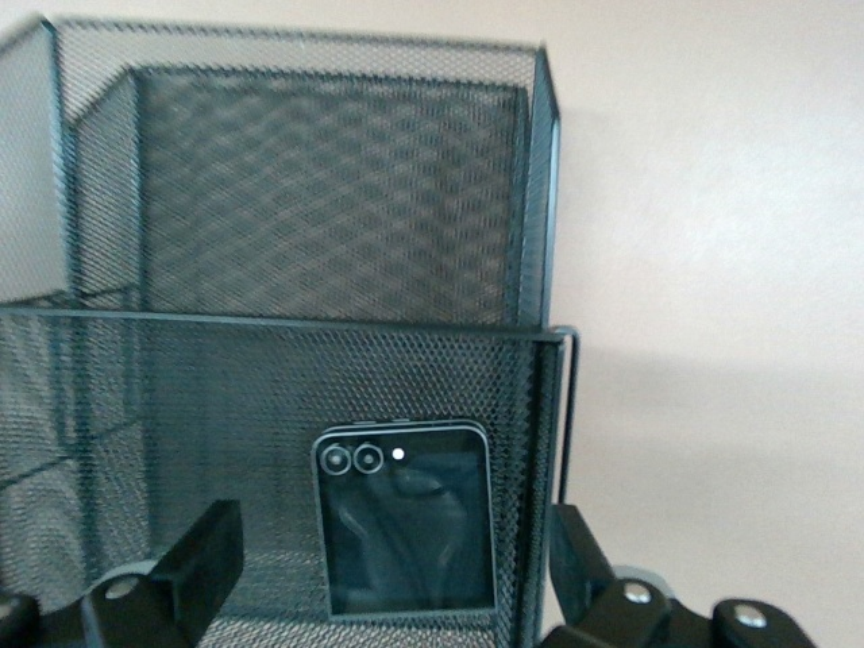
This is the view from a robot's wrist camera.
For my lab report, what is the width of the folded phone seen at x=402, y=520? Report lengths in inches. The folded phone seen at x=402, y=520: about 2.7 inches.
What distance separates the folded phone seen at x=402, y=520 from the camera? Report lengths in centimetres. Depth: 21.4 centimetres.
